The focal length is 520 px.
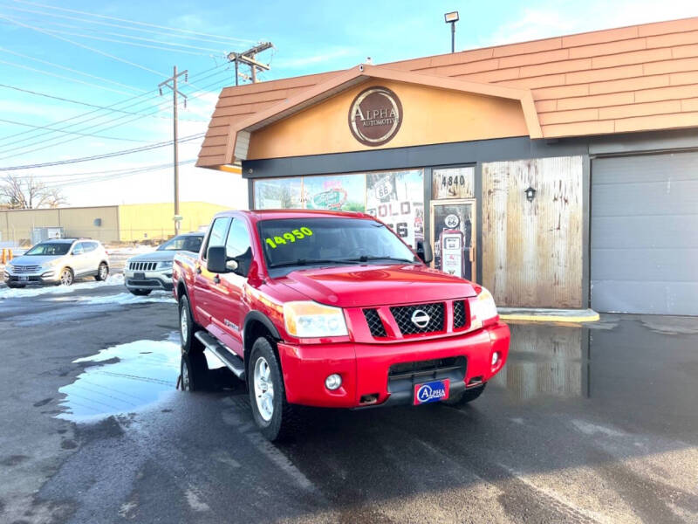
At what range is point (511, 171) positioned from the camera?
1048 cm

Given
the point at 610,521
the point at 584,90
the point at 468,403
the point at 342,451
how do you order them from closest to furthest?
the point at 610,521 → the point at 342,451 → the point at 468,403 → the point at 584,90

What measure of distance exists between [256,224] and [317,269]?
0.94m

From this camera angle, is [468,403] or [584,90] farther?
[584,90]

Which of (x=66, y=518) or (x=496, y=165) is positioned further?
(x=496, y=165)

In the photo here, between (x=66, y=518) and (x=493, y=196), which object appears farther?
(x=493, y=196)

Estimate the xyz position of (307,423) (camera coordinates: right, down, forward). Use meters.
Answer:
(-0.34, 1.32, 4.24)

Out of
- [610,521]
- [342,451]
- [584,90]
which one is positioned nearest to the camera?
[610,521]

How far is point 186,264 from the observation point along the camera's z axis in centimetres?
694

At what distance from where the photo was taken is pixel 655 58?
8.84 meters

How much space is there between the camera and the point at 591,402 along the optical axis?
16.1ft

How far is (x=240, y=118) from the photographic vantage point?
12.2m

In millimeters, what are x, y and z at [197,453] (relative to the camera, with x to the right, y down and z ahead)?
(-1121, 1418, 3828)

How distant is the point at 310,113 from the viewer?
12.1 meters

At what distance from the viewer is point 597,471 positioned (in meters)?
3.46

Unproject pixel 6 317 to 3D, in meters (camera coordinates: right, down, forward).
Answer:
(-7.01, 1.13, 10.59)

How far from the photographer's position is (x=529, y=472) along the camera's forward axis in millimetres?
3455

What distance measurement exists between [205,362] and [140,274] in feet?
23.6

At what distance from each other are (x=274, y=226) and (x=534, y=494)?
312 cm

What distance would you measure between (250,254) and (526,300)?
7388 millimetres

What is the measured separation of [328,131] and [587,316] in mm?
6781

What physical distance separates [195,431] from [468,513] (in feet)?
7.73

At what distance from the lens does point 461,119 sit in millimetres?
10797
